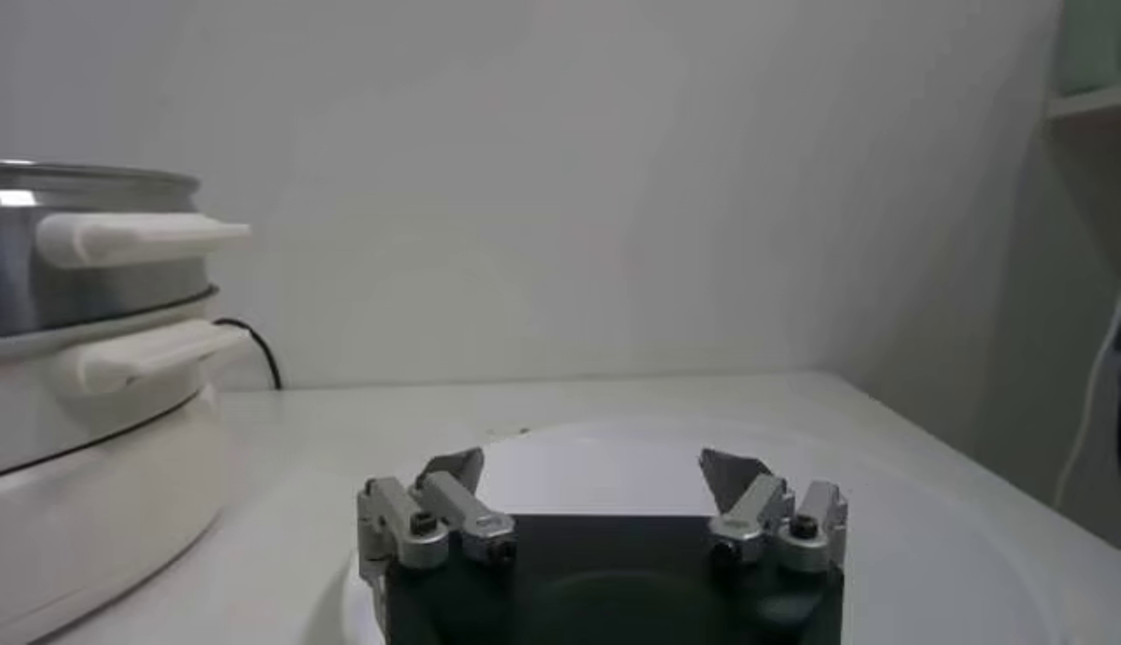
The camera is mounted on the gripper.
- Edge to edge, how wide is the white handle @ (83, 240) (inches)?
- 0.9in.
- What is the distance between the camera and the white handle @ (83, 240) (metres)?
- 0.255m.
